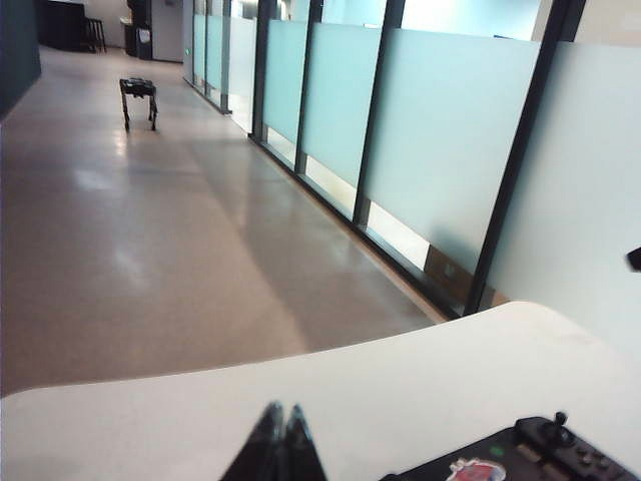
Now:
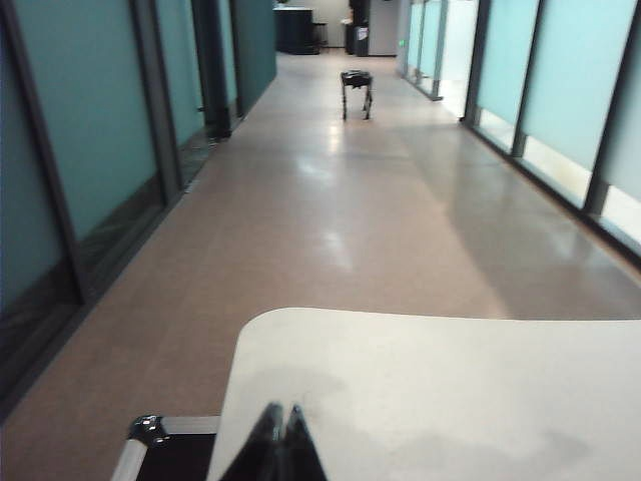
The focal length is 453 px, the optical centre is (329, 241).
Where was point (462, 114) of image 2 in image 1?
[250, 130]
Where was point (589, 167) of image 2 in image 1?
[355, 185]
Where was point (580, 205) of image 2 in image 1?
[351, 218]
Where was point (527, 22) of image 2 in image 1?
[300, 51]
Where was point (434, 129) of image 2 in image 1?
[225, 144]
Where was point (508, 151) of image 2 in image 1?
[292, 168]
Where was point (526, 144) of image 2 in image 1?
[306, 162]
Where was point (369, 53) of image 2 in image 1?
[153, 57]
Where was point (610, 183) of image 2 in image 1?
[370, 199]
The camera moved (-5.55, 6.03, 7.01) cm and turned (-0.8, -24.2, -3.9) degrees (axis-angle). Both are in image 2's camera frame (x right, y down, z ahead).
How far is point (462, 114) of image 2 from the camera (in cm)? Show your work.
Same point in image 1: (250, 130)
Lens distortion: small
Without the rotation = (250, 130) rotated by (0.8, 24.2, 3.9) degrees = (453, 122)
Parallax in x = 453 - 462 = -9 px, too small to triangulate
Depth ≈ 499.6 cm
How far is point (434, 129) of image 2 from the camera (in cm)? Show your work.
Same point in image 1: (225, 144)
Lens distortion: small
Without the rotation = (225, 144) rotated by (0.8, 24.2, 3.9) degrees = (426, 137)
Parallax in x = 426 - 434 = -8 px, too small to triangulate
Depth ≈ 463.9 cm
